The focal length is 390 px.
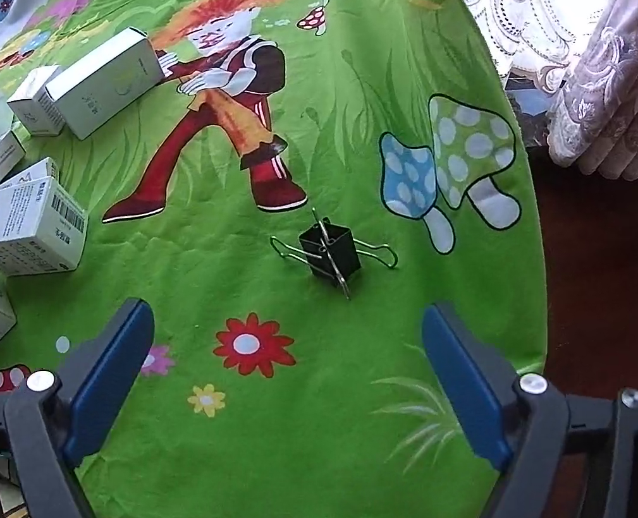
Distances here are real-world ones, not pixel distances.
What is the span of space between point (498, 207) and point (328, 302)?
0.084m

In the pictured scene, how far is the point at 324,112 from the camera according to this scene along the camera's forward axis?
0.727ft

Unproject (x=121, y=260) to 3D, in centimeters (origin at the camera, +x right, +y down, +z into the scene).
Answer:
(-10.7, 0.4, 19.2)

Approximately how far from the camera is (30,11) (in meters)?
0.373

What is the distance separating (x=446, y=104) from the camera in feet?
0.519

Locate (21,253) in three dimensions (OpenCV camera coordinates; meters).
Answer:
(-0.162, 0.004, 0.168)

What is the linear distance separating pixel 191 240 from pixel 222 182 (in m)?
0.038

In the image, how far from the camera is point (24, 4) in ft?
1.217

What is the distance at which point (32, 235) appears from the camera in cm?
15.6

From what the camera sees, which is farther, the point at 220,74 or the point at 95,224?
the point at 220,74

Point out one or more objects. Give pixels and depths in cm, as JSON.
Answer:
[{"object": "binder clip", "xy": [329, 252], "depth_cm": 16.2}]

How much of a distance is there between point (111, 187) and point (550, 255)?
2.925ft

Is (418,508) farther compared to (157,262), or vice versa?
(157,262)

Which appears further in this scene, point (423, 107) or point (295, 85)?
point (295, 85)

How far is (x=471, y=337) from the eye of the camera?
0.097m

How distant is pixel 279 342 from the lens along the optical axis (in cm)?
16.8

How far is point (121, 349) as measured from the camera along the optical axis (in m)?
0.089

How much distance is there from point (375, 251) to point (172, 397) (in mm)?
114
